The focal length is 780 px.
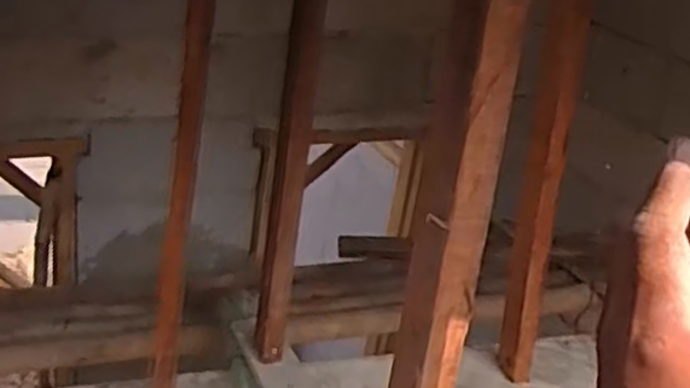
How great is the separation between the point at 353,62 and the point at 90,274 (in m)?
0.904

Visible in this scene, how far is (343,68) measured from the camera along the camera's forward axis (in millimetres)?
2015

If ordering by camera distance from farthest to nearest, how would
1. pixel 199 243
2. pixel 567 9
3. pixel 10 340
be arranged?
pixel 199 243, pixel 10 340, pixel 567 9

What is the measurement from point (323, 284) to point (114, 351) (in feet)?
1.654

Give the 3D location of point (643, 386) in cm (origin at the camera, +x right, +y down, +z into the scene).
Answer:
(11.2, 7.1, 32.3)

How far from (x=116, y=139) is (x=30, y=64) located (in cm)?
35.2

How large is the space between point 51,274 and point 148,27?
0.709 meters

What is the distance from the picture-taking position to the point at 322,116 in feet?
6.681

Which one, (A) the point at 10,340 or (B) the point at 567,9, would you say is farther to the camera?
(A) the point at 10,340

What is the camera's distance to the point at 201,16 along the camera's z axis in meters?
1.094

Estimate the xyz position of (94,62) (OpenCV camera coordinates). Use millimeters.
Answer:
(-597, -313, 1777)

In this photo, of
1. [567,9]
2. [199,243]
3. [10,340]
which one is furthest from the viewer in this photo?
[199,243]

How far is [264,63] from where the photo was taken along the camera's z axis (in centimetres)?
203.2

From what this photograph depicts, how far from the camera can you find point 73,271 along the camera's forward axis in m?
2.004

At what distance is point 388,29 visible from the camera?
2.010 metres

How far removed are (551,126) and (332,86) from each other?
2.574 ft

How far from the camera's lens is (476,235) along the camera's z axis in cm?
71.0

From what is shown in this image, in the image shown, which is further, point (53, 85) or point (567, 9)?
point (53, 85)

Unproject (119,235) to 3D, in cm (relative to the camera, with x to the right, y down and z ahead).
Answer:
(-61.1, 10.7, 206.0)

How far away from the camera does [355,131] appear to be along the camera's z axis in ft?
6.985

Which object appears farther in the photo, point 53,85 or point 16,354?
point 53,85

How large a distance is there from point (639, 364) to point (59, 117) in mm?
1671

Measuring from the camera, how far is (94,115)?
1.857 meters
